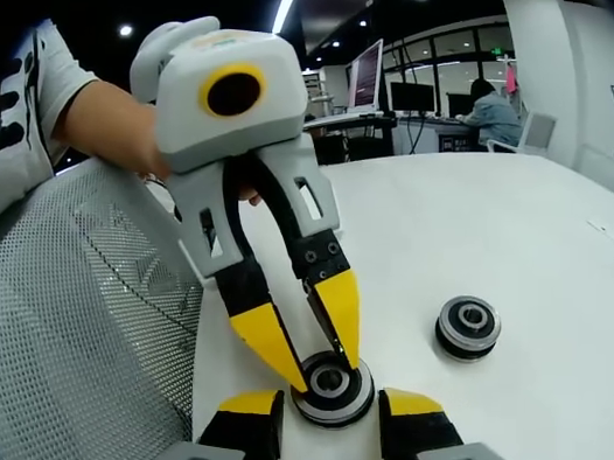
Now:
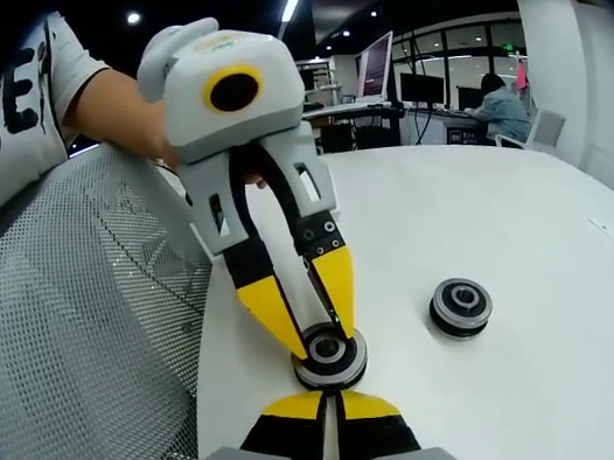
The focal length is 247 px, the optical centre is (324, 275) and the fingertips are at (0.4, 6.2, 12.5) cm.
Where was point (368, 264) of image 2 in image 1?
[370, 284]
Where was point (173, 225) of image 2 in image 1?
[163, 244]
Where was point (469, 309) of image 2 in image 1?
[478, 330]
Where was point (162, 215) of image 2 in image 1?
[152, 233]
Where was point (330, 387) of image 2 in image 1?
[334, 423]
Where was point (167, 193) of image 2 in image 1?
[156, 210]
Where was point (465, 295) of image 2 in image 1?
[472, 315]
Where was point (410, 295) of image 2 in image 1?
[414, 316]
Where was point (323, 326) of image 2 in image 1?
[325, 355]
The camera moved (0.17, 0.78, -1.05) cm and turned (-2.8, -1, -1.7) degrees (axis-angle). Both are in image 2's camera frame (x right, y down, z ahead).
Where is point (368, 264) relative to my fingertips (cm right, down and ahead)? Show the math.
In image 1: (370, 284)
Lens distortion: small
Without the rotation = (370, 284) rotated by (2.8, 1, 1.7) degrees = (374, 273)
Parallax in y = 273 − 264 = 9 px, too small to triangulate
Depth ≈ 20.9 cm
Right of the camera = (x − centre x) × depth ÷ focal length = (368 − 324) × 20.9 ÷ 247 = 3.7 cm
Down from the camera = (y − centre y) × depth ÷ focal length = (264 − 275) × 20.9 ÷ 247 = -0.9 cm
From the fingertips = (right, down, depth) − fingertips = (3.7, -0.9, 20.9) − (0.4, 6.2, 12.5) = (3.3, -7.1, 8.4) cm
Would closing now pinch that exact spot? no
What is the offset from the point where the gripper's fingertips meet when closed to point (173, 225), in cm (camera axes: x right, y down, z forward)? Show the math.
In image 1: (163, 244)
Lens distortion: too large to triangulate
Depth ≈ 23.7 cm
Right of the camera ≈ -17.0 cm
Down from the camera ≈ -5.5 cm
From the fingertips = (right, down, depth) − fingertips = (-17.0, -5.5, 23.7) − (0.4, 6.2, 12.5) = (-17.4, -11.7, 11.2) cm
Would closing now pinch that exact spot? no
